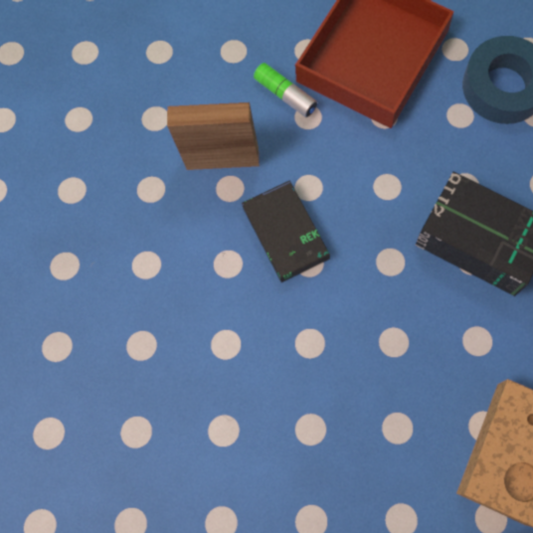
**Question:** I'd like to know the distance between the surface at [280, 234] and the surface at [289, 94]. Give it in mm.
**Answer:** ~106 mm

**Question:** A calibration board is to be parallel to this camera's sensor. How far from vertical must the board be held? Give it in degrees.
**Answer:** ~73 degrees

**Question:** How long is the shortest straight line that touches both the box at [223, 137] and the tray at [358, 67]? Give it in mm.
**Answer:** ~61 mm

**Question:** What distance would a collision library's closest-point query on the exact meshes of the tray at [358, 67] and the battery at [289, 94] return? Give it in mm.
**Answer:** ~6 mm

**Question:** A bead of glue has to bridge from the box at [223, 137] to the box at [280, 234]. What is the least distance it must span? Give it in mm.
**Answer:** ~24 mm

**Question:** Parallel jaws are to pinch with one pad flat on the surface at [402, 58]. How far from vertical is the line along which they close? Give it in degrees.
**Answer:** ~0 degrees

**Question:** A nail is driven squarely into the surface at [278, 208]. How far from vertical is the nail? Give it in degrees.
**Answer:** ~0 degrees

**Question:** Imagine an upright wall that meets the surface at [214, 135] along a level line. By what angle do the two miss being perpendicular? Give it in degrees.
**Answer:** ~90 degrees

